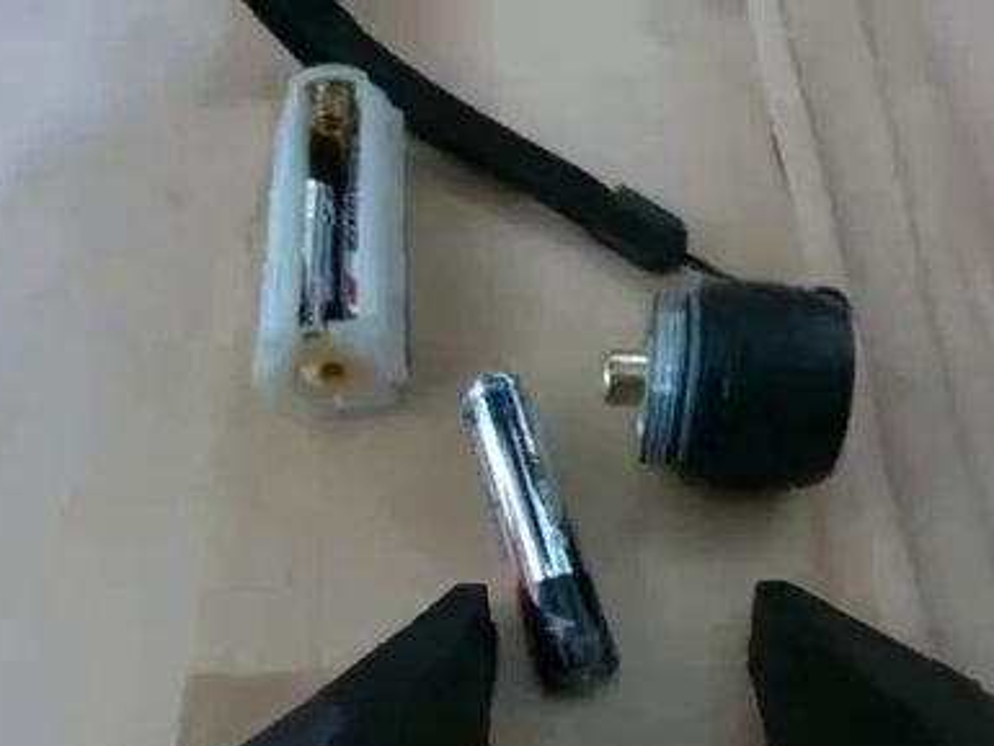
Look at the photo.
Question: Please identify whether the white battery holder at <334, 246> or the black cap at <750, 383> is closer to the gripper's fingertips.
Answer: the black cap

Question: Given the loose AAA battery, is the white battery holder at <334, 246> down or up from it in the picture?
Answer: up

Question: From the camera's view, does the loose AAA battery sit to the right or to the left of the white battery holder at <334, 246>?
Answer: right

